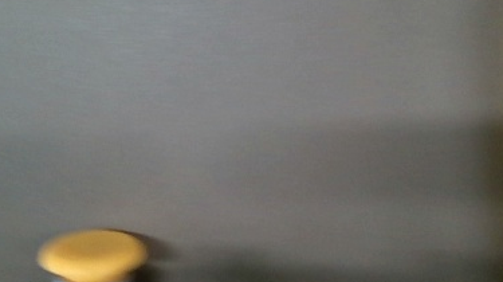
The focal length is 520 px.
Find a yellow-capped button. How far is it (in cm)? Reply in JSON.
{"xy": [90, 257], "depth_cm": 20.4}
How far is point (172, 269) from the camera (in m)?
0.225
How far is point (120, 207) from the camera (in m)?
0.228
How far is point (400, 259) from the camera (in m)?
0.206
